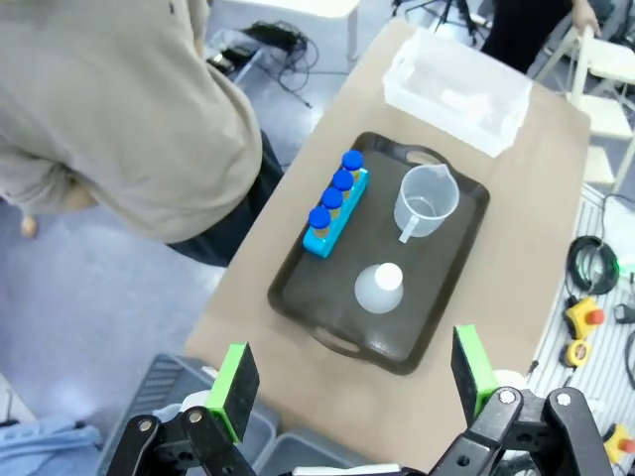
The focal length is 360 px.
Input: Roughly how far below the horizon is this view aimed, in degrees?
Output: 74 deg
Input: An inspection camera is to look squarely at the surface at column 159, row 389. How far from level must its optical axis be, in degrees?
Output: 3 deg
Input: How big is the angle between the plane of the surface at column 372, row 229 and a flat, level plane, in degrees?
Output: 1 deg
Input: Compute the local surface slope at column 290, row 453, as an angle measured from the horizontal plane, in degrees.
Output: 2 deg
